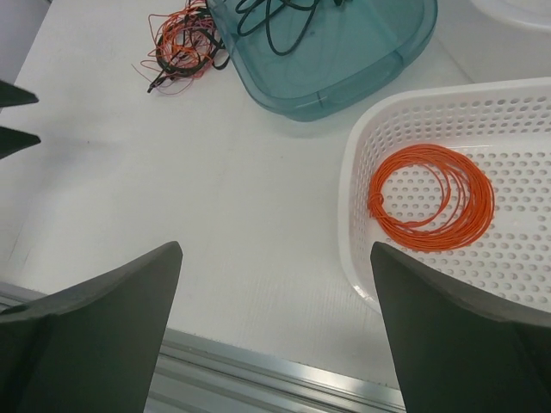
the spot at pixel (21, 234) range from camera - 0.600 meters
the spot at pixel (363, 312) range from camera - 0.389 meters
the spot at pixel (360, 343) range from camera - 0.380 meters
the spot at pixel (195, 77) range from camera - 0.583 meters
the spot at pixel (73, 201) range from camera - 0.583 meters
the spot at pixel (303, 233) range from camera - 0.439 meters
